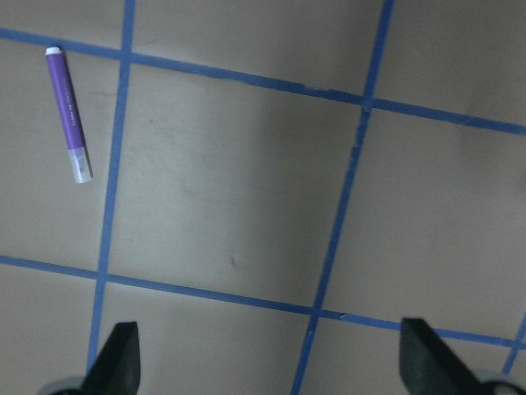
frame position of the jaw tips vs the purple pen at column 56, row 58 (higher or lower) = lower
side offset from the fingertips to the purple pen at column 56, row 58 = 18.5 cm left
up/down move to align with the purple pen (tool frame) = 14.0 cm up
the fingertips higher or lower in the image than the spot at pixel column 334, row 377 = higher
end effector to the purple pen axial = 26.8 cm
